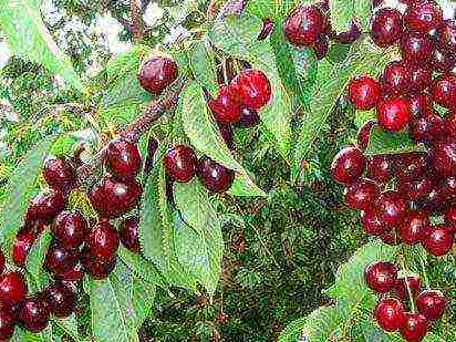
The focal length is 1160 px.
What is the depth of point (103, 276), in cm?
69.4
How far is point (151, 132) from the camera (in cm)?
71.7
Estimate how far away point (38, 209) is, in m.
0.68
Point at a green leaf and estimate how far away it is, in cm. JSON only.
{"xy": [24, 17], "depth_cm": 49.0}
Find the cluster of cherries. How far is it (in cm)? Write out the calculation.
Location: (401, 299)
Endpoints: (368, 266), (428, 328)
Size in the image = sqrt((428 - 368)**2 + (328 - 266)**2) = 86 px
Actual size ~ 5.3 cm
Distance = focal length * actual size / size in the image = 1160 * 5.3 / 86 = 71.5 cm
